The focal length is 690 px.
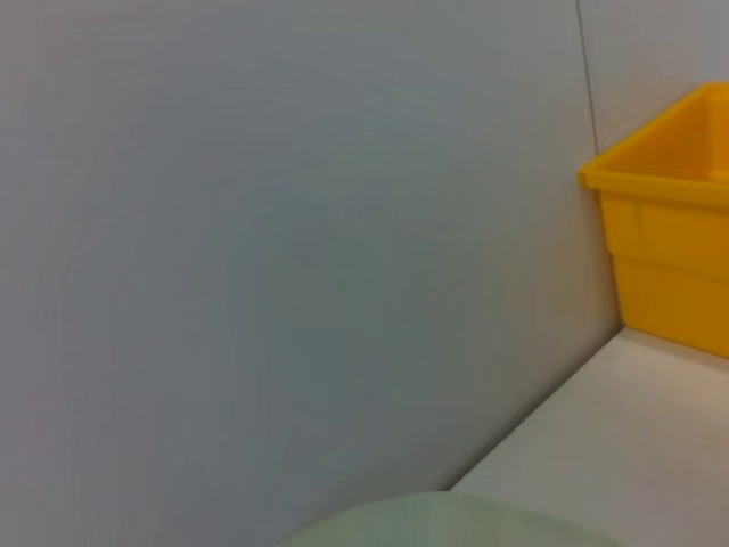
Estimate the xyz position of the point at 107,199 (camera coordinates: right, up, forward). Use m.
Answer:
(-0.087, 0.027, 0.245)

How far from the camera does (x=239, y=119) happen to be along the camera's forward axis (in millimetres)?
269

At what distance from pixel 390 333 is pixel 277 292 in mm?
73

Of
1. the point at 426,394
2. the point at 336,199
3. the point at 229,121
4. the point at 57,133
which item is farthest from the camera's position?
the point at 426,394

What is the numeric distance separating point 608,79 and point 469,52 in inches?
4.62

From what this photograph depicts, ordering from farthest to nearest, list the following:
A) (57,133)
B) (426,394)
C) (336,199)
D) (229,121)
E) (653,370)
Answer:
(653,370)
(426,394)
(336,199)
(229,121)
(57,133)

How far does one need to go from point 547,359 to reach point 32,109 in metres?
0.321

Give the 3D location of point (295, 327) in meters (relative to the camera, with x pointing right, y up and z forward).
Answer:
(-0.027, -0.023, 0.308)

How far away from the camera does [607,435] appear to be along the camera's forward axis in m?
0.390

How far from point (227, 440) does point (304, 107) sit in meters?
0.145

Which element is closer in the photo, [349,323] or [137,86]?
[137,86]

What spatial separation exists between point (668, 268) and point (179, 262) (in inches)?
11.09

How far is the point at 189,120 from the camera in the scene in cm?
25.7

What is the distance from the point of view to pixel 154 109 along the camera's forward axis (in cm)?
24.8

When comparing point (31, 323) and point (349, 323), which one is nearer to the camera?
point (31, 323)

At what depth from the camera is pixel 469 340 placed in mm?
383

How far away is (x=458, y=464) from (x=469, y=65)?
8.59 inches

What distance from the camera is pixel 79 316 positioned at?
24.8 cm

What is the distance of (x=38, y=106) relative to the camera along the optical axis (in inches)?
8.85

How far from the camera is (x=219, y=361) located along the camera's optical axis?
28.8 centimetres

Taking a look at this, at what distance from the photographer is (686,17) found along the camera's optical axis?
44.4cm

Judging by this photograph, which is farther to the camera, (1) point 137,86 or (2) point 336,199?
(2) point 336,199

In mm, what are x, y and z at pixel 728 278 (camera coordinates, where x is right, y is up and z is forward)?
(198, -1, 374)
